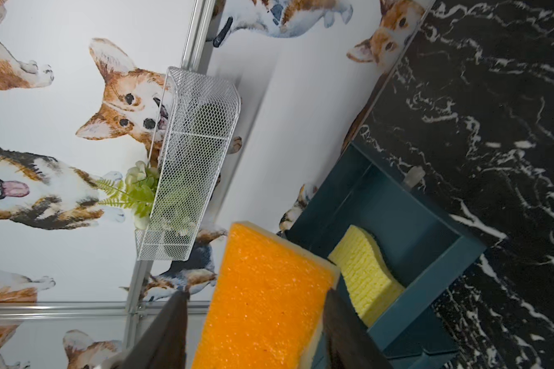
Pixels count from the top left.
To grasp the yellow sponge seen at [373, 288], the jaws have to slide right.
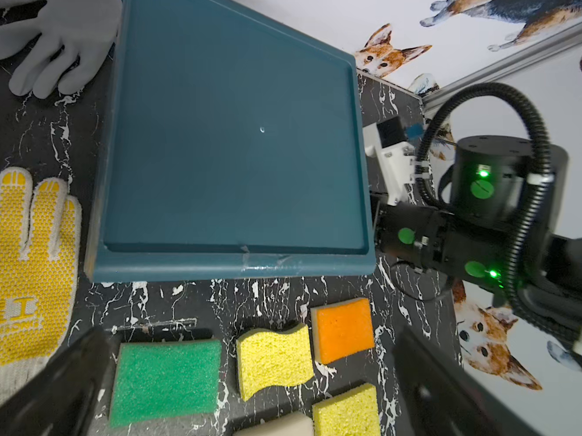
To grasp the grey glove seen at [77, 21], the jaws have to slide left.
